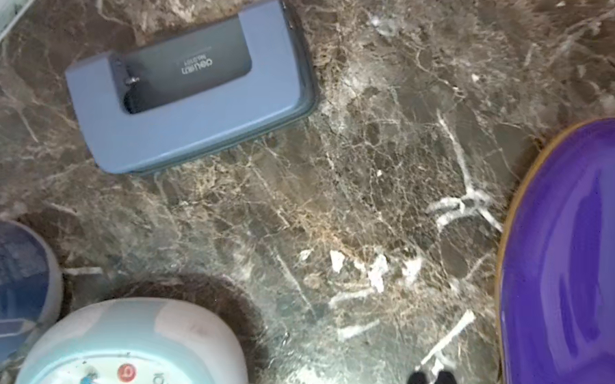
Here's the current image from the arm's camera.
Operator: Does the surface at (581,121) lie beyond 300 mm of the camera?
Robot: No.
Operator: So how far away from us is the surface at (441,102) in this picture in mm?
Robot: 234 mm.
Operator: camera to the surface at (511,315) distance pls
(in mm)
Robot: 197 mm.
Operator: Which is the closer of the two, the surface at (52,35) or the surface at (604,37)?
Robot: The surface at (604,37).
Operator: Which object lies further away from the lens, the surface at (319,325) or the surface at (293,59)?
Robot: The surface at (319,325).
Operator: what is distance between the surface at (319,325) and the surface at (604,37)
(in mm)
Robot: 213 mm.
Operator: What's the straight distance from the surface at (441,102) over to the surface at (581,121) in mm?
Robot: 78 mm.
